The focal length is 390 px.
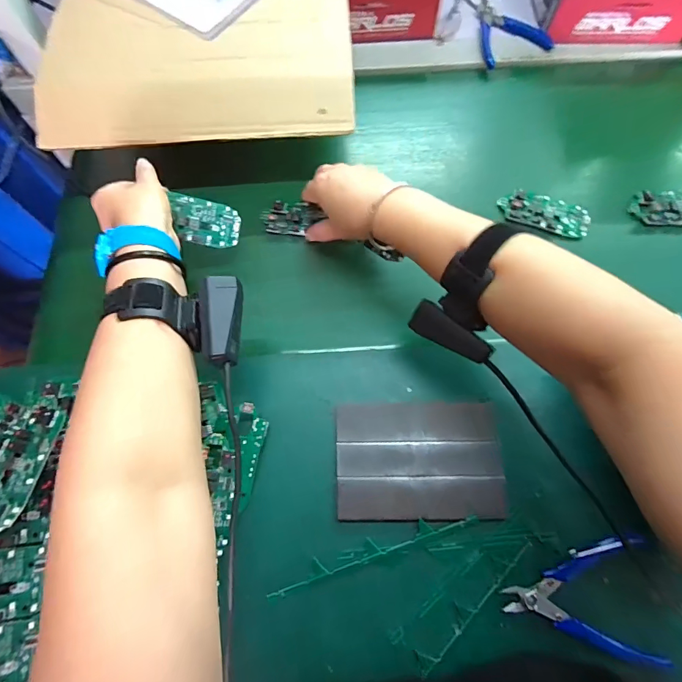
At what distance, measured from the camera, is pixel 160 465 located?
218mm

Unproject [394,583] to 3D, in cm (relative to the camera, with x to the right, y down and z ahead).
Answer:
(4.5, 20.5, 33.1)

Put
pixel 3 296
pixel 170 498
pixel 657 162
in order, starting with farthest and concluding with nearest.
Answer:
1. pixel 3 296
2. pixel 657 162
3. pixel 170 498

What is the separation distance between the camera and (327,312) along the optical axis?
1.420 ft

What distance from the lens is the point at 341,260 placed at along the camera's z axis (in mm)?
441

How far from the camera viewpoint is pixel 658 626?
0.314 meters

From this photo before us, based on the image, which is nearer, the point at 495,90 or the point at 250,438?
the point at 250,438

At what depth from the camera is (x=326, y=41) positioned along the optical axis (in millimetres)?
423

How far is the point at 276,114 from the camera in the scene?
0.416 metres

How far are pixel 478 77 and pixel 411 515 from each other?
0.578 metres

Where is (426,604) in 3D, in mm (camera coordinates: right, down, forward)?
(70, 218, 326)

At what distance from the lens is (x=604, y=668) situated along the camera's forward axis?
0.288 metres

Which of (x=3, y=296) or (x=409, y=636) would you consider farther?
(x=3, y=296)

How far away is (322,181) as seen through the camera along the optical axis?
37.3 centimetres

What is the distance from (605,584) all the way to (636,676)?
0.215ft

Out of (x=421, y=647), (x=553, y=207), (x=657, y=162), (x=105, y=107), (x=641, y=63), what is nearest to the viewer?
(x=421, y=647)

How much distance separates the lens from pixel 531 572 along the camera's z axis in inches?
13.36

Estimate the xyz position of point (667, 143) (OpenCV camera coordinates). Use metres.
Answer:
(0.527, -0.320, 0.638)

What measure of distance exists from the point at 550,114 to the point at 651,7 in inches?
5.73

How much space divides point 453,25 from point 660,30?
0.877 ft

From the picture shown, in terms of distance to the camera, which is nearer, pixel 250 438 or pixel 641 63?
pixel 250 438

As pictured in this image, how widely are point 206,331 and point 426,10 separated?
529 mm

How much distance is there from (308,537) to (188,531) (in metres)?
0.160
